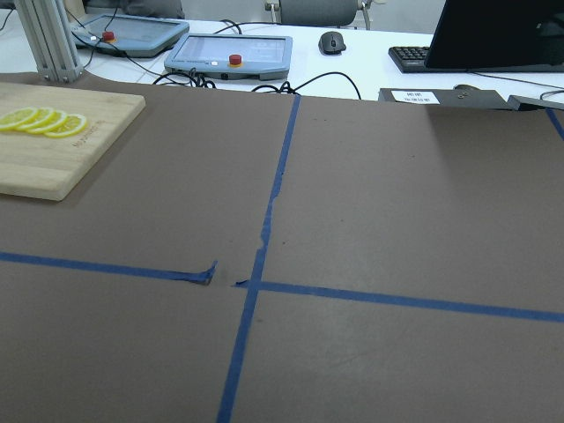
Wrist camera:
Question: Tell me: point x=154, y=66 or point x=517, y=233, which is nearer the camera?
Answer: point x=517, y=233

Question: is point x=337, y=325 closer than 0.16 m to the camera
Answer: No.

Question: In this photo, does point x=98, y=25 lie less than 2 m from the point the shot was taken from?
Answer: Yes.

